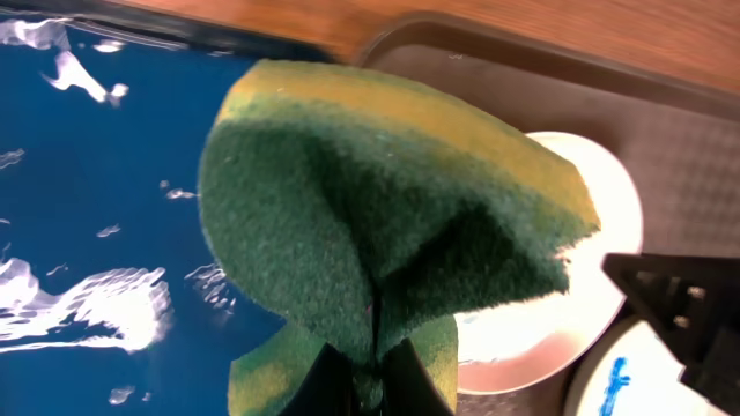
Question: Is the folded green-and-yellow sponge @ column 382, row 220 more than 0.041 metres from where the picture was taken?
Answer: yes

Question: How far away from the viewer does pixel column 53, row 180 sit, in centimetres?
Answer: 17.8 centimetres

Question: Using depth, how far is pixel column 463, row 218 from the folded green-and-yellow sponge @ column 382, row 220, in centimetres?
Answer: 1.5 centimetres

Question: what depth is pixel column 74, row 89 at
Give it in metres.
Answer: 0.170 metres

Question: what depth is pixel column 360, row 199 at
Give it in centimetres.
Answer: 7.0 centimetres

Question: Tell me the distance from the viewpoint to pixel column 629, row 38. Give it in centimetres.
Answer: 24.2 centimetres

